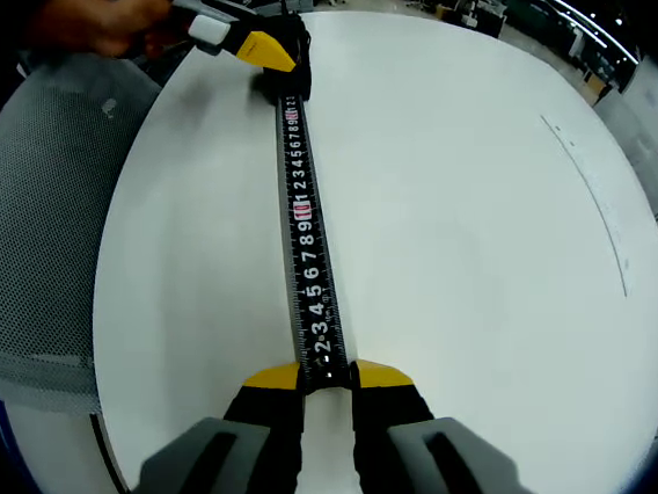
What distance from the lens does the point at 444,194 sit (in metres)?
0.169

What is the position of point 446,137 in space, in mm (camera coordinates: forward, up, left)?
(194, 102, -110)

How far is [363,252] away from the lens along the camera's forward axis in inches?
5.99

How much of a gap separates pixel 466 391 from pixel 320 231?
13.8 cm

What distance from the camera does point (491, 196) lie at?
0.555 ft

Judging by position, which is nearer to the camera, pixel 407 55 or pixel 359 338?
pixel 359 338

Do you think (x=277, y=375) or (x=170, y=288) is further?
(x=170, y=288)

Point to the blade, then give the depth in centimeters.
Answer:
[304,217], 14.7 centimeters

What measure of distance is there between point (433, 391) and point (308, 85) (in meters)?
0.264

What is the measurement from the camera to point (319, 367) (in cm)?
11.0

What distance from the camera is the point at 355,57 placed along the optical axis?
257 millimetres

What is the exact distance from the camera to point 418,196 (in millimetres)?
168

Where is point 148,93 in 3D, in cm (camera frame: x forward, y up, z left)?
(24.5, 23.9, 27.9)

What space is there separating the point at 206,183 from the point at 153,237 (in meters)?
0.062

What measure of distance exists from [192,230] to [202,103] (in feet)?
0.580

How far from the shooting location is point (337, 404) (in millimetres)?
117

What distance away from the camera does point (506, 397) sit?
4.36 inches

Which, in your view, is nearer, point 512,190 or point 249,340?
point 249,340
